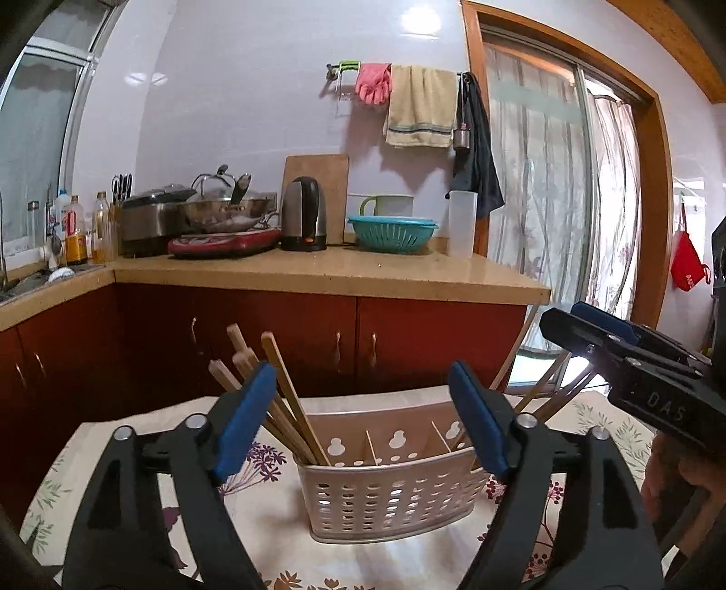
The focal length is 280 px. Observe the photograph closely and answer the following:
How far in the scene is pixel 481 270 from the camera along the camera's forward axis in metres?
0.656

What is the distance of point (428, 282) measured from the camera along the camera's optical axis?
51.5cm

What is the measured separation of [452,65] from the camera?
2.765 feet

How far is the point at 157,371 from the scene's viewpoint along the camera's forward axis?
25.56 inches

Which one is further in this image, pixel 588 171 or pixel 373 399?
pixel 588 171

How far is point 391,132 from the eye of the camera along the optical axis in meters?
0.903

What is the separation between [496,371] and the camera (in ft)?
1.904

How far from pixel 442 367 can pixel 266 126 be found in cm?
110.9

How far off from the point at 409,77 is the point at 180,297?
1.047 meters

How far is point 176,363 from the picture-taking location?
0.632m

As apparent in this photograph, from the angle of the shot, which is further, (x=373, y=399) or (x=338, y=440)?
(x=373, y=399)

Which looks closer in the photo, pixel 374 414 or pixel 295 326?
pixel 374 414

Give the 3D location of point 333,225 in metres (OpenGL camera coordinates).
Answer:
(-0.105, 0.244, -0.988)

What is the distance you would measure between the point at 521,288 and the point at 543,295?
0.061 m

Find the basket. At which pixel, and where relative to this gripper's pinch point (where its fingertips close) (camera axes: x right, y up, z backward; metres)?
[390, 495], offset (0.023, -0.125, -0.048)

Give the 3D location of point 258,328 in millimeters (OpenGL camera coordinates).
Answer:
(-229, -79, -582)

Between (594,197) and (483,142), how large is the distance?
0.794 m

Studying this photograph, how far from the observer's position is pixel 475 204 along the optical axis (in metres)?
0.785

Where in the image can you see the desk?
(272, 522)
